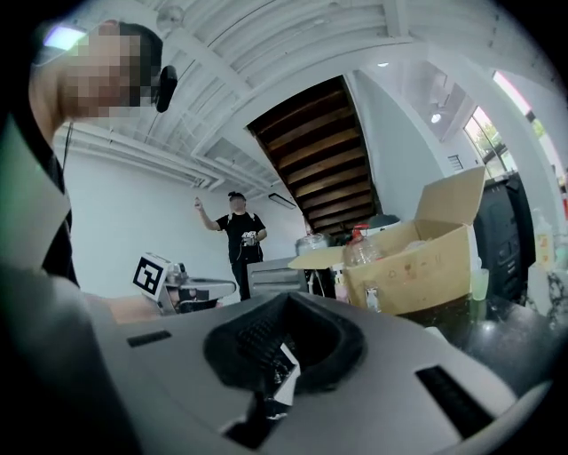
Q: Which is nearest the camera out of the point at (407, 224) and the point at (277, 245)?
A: The point at (407, 224)
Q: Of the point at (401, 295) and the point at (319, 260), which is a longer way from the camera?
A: The point at (319, 260)
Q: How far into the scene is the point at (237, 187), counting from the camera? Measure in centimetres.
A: ~279 cm
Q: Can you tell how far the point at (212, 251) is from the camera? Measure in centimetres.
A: ~210 cm
